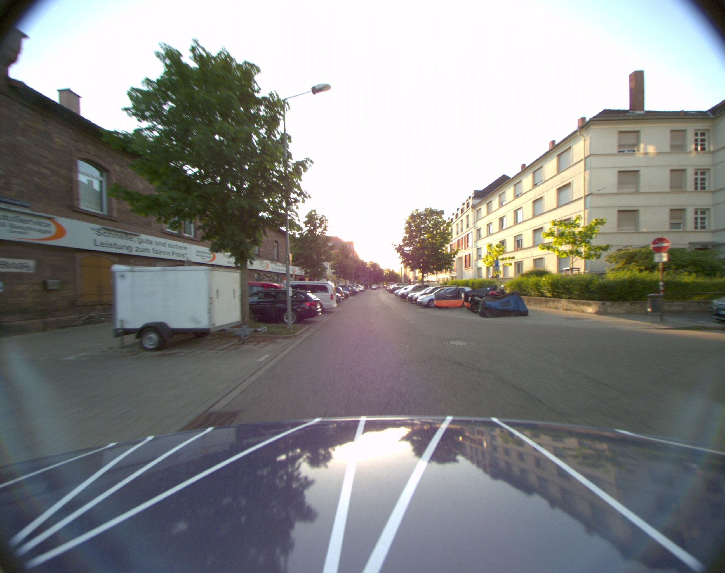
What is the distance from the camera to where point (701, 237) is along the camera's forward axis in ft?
64.3

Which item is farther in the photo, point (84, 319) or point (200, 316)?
point (84, 319)

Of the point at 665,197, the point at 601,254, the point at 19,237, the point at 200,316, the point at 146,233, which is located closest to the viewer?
the point at 200,316

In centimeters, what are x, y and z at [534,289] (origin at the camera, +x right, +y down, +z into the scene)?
(1057, 2, 1578)

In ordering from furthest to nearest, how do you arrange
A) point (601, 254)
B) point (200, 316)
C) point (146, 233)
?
point (601, 254), point (146, 233), point (200, 316)

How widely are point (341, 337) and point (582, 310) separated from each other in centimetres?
1188

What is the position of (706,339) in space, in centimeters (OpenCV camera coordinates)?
(971, 143, 721)

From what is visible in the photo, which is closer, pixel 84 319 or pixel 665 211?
pixel 84 319

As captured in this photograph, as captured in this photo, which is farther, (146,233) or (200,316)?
(146,233)

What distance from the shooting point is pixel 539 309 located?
49.1 ft

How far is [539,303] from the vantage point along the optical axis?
15434mm

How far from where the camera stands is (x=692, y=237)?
1957 cm

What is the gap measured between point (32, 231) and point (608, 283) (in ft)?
71.7

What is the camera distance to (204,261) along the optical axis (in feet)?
52.5

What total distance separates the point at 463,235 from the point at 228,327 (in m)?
47.1

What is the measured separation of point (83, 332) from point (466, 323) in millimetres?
14640

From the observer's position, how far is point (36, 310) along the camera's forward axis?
835 centimetres

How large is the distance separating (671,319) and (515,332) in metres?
7.61

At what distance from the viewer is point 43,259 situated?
850 cm

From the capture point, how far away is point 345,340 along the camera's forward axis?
26.0ft

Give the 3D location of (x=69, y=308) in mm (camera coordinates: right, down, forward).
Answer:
(-10654, 696, 9213)

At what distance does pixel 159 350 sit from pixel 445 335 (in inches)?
309

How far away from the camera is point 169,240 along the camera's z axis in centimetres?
1357
